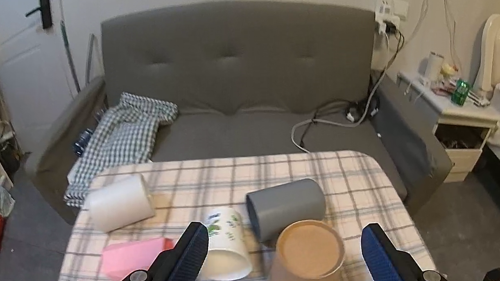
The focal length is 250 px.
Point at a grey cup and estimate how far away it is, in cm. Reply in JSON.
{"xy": [286, 206], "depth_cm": 32.9}
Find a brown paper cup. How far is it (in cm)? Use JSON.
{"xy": [308, 263], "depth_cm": 24.6}
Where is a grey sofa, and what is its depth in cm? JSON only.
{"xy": [243, 85], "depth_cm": 96.3}
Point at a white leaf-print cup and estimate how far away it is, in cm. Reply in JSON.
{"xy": [227, 245], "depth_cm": 27.2}
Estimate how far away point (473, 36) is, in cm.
98.3
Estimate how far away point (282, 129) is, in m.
0.937
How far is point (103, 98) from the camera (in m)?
0.903
